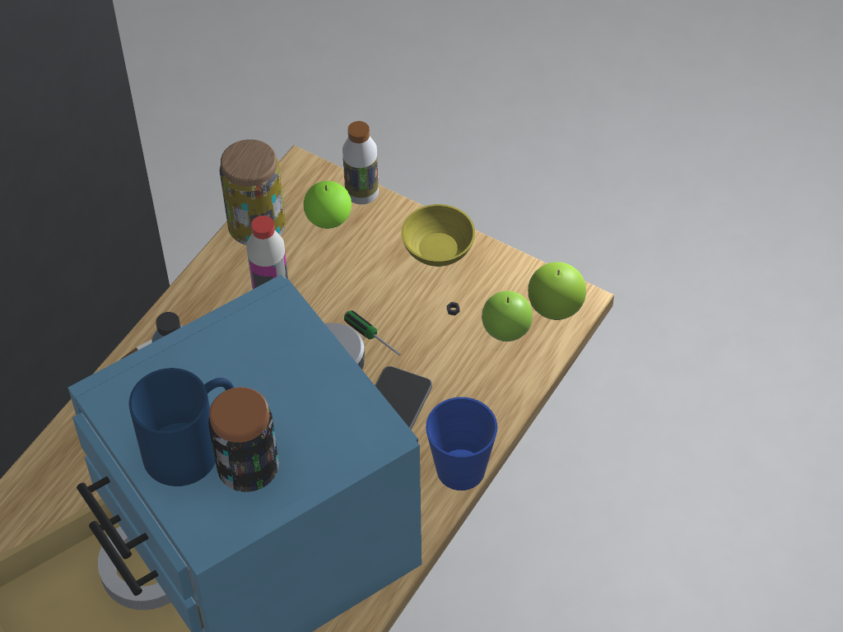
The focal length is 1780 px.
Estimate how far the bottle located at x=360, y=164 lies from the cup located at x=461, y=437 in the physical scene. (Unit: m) 0.44
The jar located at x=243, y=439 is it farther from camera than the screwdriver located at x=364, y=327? no
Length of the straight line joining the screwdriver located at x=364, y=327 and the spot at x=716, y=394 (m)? 1.12
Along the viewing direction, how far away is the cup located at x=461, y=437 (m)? 2.29
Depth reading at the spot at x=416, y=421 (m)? 2.34
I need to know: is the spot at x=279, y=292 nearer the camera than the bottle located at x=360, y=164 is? yes
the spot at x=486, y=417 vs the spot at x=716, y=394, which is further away spot at x=716, y=394
